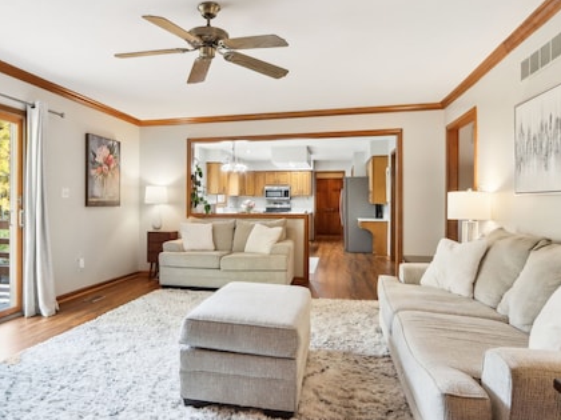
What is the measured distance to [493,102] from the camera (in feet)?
12.8

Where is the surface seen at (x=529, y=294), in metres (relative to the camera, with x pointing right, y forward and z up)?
(1.28, 2.23, -0.44)

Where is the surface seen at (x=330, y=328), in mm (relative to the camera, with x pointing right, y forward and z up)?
(421, 3581, -1052)

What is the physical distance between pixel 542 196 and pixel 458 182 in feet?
8.07

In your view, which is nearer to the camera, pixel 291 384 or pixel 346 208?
pixel 291 384

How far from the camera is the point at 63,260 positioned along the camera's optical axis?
14.2 feet

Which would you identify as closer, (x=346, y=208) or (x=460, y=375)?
(x=460, y=375)

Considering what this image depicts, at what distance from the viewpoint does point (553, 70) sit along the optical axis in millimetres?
2871

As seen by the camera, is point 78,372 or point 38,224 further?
point 38,224

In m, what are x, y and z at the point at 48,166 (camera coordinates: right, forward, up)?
(-2.56, 4.04, 0.49)

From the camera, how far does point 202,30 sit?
2526 mm

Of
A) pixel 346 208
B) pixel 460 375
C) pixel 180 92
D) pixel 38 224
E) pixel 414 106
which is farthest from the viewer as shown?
pixel 346 208

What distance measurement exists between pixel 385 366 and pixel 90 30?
10.8ft

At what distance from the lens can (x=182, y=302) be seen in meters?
4.39

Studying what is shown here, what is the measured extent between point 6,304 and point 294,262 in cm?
359

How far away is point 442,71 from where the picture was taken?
4.19 meters

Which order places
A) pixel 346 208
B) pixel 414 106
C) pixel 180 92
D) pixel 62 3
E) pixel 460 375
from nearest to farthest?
pixel 460 375, pixel 62 3, pixel 180 92, pixel 414 106, pixel 346 208

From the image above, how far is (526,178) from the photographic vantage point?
3.18 m

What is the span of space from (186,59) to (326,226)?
9392 mm

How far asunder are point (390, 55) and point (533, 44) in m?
1.04

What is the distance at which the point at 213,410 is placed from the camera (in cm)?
213

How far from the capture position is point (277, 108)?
560 centimetres

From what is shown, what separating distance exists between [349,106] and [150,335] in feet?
12.9
